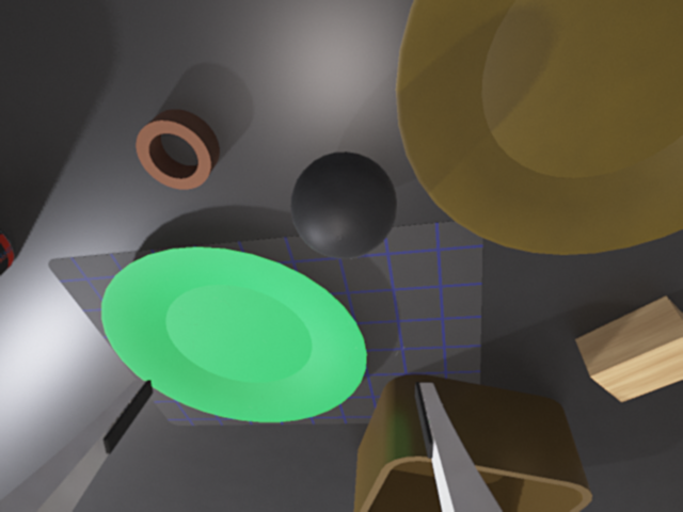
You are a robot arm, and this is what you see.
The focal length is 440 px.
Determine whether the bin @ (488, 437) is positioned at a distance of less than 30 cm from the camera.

No

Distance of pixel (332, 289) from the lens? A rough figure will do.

Approximately 37 cm

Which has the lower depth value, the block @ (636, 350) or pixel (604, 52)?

Pixel (604, 52)

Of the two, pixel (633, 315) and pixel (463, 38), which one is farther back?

Pixel (633, 315)

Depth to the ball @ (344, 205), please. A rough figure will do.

Approximately 24 cm

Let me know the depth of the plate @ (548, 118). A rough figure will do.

Approximately 26 cm

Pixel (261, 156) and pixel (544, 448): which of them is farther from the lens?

Pixel (544, 448)

